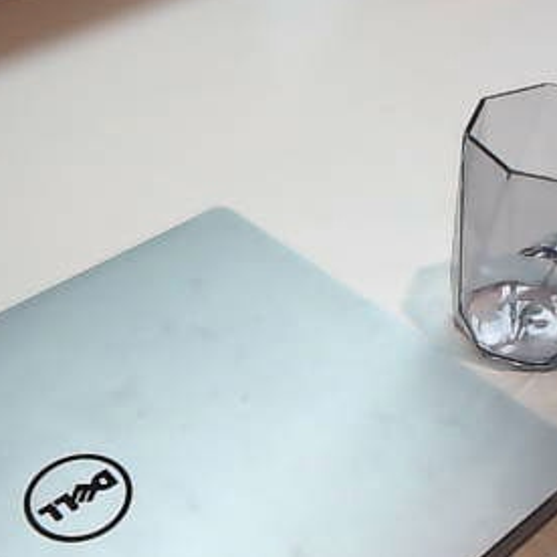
Input: Suppose a coordinate system puts the laptop at a lower x than the round Dell logo. Toward which image side, left or right, does x increase?
Output: Left
Input: If you extend the line from the laptop through the round Dell logo beyond the round Dell logo, does it keep heading left or right horizontally?
Output: Left
